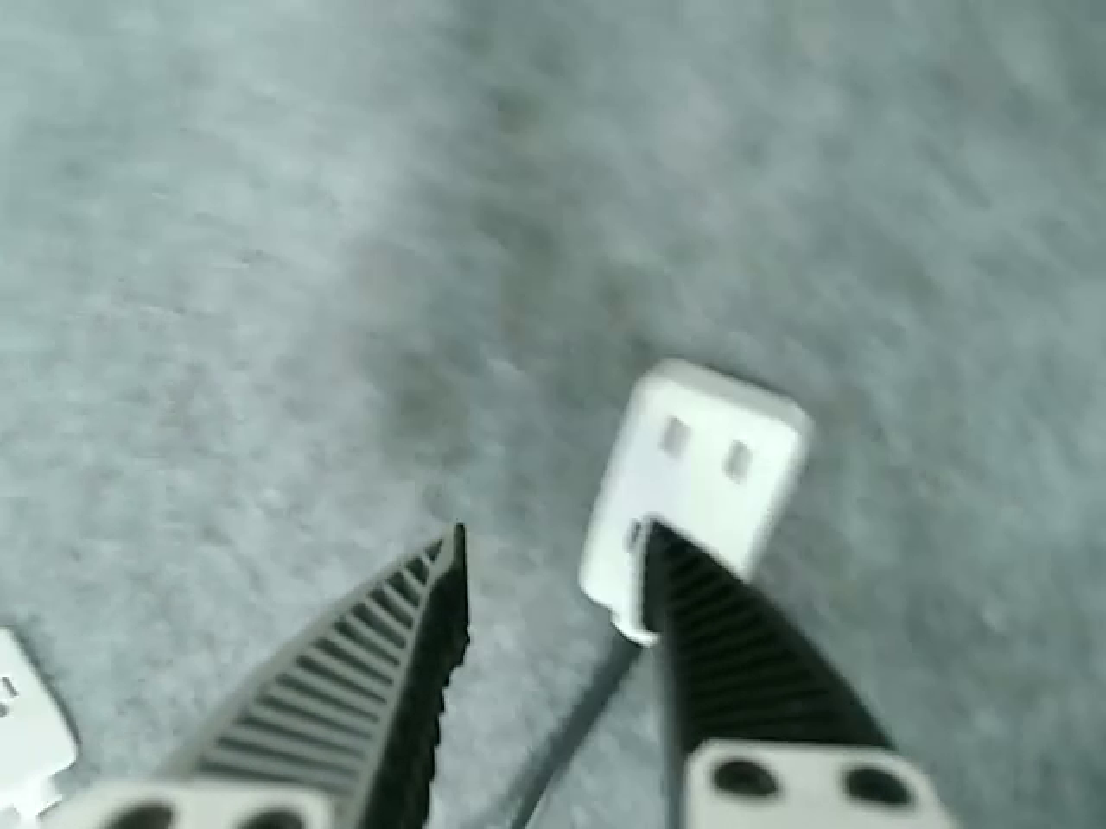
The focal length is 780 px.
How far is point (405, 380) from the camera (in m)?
0.196
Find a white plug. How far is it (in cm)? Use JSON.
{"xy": [709, 456], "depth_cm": 16.1}
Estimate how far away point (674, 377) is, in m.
0.165
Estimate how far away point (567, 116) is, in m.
0.175
